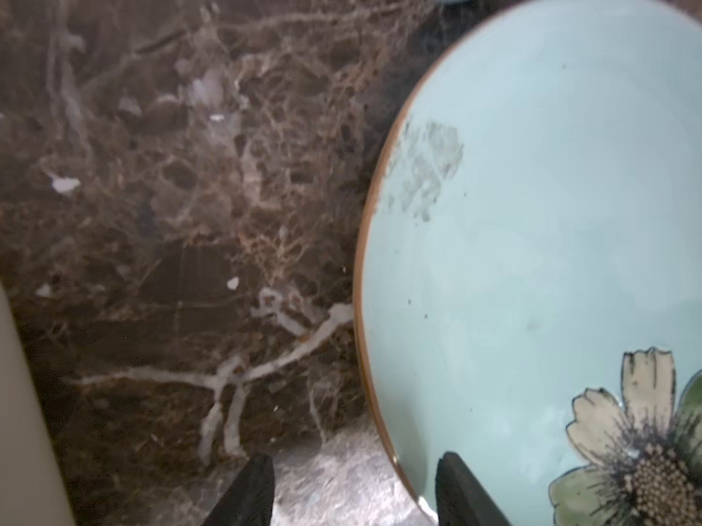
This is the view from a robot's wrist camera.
tool tip to the round teal floral plate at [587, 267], distance please
1. 4.6 in 2. 6.6 in
1
